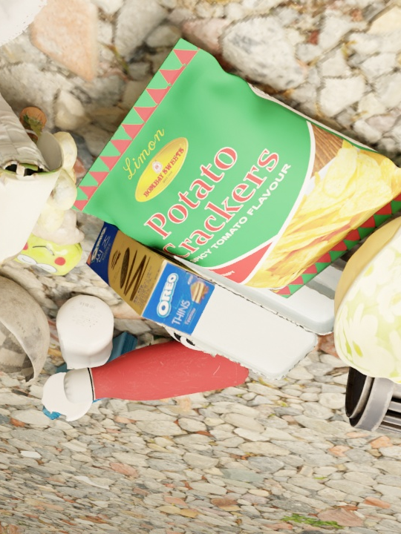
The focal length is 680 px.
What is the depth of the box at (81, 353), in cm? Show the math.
Edge pixels: (90, 295), (68, 421)
True size parallel to the image plane ≈ 17.2 cm
Size in pixels = √((90 - 68)² + (421 - 295)²) = 128 px
Distance = focal length · true size / size in pixels = 680 · 17.2 / 128 = 91.4 cm
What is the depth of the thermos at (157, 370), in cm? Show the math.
Edge pixels: (93, 394), (247, 368)
True size parallel to the image plane ≈ 20.4 cm
Size in pixels = √((247 - 93)² + (394 - 368)²) = 156 px
Distance = focal length · true size / size in pixels = 680 · 20.4 / 156 = 88.9 cm
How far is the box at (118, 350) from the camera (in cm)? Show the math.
Edge pixels: (42, 412), (129, 333)
True size parallel to the image plane ≈ 18.2 cm
Size in pixels = √((129 - 42)² + (412 - 333)²) = 118 px
Distance = focal length · true size / size in pixels = 680 · 18.2 / 118 = 104.9 cm
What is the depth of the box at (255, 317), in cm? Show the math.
Edge pixels: (195, 327), (332, 327)
True size parallel to the image plane ≈ 15.0 cm
Size in pixels = 332 - 195 = 137 px
Distance = focal length · true size / size in pixels = 680 · 15.0 / 137 = 74.5 cm
